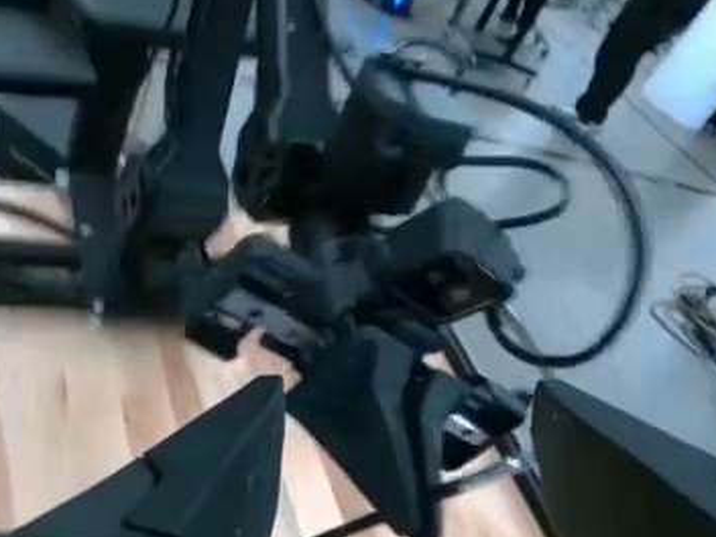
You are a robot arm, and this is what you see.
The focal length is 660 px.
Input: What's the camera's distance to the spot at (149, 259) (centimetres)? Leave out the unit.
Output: 61.7
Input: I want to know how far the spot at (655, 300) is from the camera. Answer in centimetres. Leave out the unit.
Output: 321.3
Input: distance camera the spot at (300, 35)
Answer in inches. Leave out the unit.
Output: 16.6
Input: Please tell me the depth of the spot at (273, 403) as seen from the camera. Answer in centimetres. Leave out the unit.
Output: 9.5
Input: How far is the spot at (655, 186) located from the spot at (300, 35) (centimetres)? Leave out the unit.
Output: 454.6
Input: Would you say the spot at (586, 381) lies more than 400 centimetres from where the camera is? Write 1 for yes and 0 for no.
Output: 0
